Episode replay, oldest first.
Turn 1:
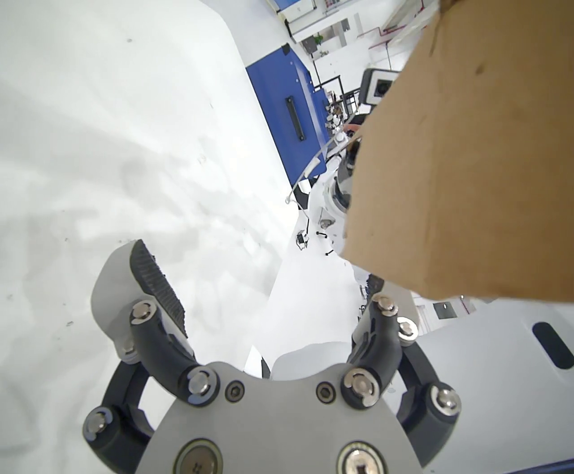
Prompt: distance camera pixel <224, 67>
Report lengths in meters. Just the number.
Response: 0.471

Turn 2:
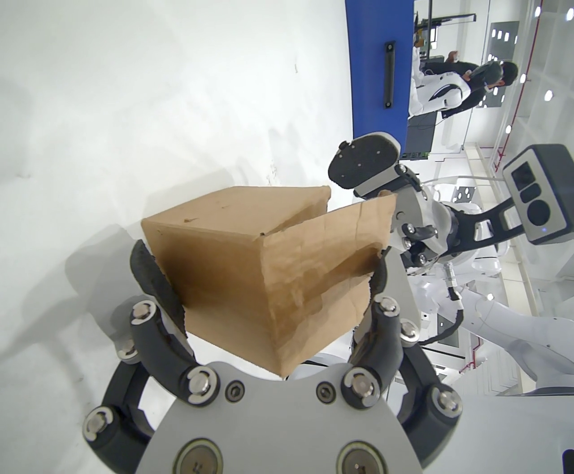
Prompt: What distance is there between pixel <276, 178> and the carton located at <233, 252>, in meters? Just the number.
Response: 0.173

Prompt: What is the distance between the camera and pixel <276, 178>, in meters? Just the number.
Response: 0.237

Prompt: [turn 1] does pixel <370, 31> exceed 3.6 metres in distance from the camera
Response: Yes

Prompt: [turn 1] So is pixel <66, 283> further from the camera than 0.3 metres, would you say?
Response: No

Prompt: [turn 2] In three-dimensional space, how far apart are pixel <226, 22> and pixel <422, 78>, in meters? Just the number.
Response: 2.482

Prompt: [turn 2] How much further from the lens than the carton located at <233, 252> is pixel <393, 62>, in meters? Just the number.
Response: 0.369

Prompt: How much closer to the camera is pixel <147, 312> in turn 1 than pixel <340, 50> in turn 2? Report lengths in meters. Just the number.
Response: 0.304

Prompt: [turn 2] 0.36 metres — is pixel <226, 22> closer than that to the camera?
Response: Yes

